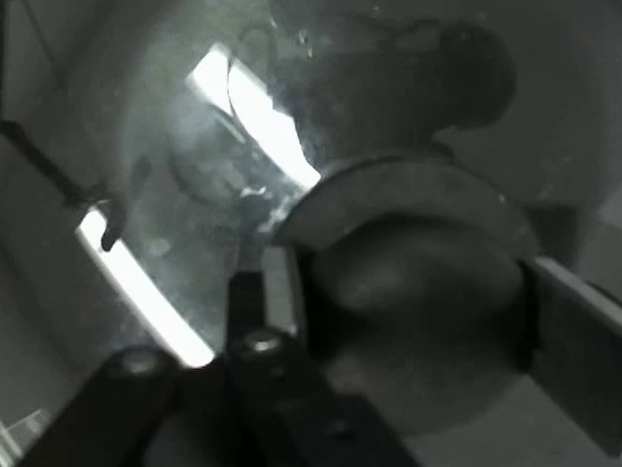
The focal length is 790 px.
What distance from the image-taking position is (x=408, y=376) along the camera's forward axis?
15.2 cm

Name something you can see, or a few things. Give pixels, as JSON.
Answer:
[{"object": "lid", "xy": [85, 89]}]

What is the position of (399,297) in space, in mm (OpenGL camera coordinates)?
(16, -12, -151)

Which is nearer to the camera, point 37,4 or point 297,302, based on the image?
point 297,302

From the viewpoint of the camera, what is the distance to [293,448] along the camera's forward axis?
0.322ft

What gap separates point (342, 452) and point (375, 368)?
2.23 inches

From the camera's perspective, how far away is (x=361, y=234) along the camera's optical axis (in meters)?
0.16

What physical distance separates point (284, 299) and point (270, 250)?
22mm

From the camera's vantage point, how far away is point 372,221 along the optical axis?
0.16 meters

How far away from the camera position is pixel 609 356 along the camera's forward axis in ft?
0.44

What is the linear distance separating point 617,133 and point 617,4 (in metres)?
0.04

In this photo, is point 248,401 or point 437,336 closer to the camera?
point 248,401

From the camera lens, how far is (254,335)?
0.13 metres

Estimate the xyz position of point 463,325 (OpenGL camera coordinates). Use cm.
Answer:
(2.9, -1.7, -15.3)

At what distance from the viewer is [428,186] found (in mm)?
172

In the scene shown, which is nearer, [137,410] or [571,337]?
[137,410]

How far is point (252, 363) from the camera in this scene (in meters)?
0.12
